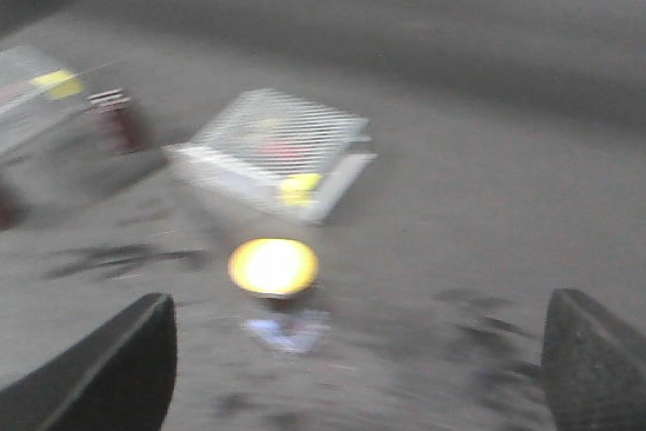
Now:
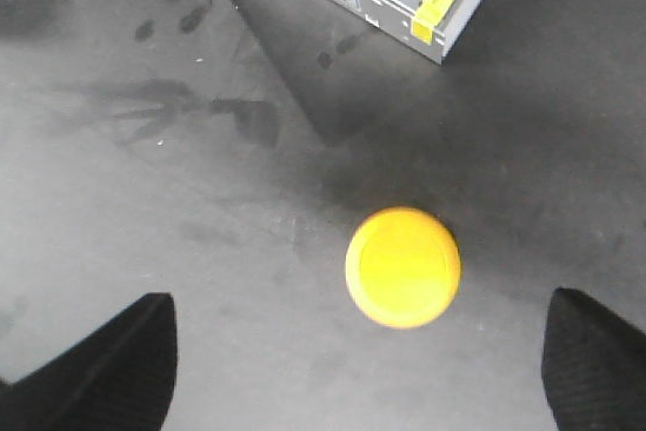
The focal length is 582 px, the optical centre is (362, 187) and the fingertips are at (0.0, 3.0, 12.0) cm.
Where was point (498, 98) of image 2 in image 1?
[353, 241]
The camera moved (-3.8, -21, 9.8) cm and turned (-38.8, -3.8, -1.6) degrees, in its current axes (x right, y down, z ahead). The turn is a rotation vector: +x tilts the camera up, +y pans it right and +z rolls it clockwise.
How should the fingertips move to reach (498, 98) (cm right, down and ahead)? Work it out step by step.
In image 1: (353, 241)
Lens distortion: small
With the camera's turn undone = (353, 241) rotated by (38.8, 3.8, 1.6) degrees = (400, -198)
Disparity in y = -198 − 98 = -296 px
Pixels from centre = -198 − 187 = -385 px
Depth = (focal length × move down − pixels from centre × move ahead) ÷ disparity = (582 × (-21) − (-385) × 9.8) ÷ (-296) = (-12222 − (-3773)) ÷ (-296) = -8449 ÷ (-296) = 28.5 cm
Right of the camera = (x − centre x) × depth ÷ focal length = (498 − 362) × 28.5 ÷ 582 = 6.7 cm
Down from the camera = (y − centre y) × depth ÷ focal length = (98 − 187) × 28.5 ÷ 582 = -4.4 cm
From the fingertips = (right, down, depth) − fingertips = (6.7, -4.4, 28.5) − (0.0, 3.0, 12.0) = (6.7, -7.4, 16.5) cm
If I closed now, would that point be between the fingertips? no
